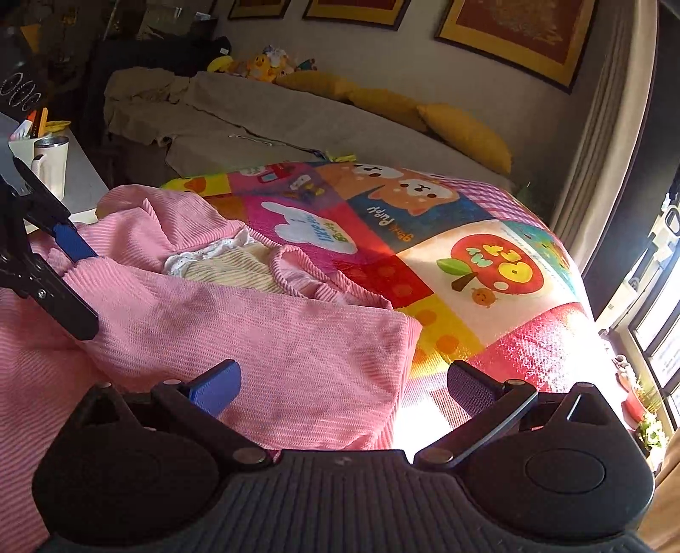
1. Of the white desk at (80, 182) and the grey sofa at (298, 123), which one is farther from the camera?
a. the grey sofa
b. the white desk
a
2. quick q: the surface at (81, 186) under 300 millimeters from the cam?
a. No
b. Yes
a
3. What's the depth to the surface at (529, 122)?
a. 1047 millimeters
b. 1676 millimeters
a
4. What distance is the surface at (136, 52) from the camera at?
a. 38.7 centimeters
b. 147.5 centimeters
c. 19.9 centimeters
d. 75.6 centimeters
b
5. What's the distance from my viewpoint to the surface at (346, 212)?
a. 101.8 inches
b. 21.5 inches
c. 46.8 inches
b
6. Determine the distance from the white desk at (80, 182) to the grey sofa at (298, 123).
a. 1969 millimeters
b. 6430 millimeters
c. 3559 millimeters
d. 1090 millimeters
d
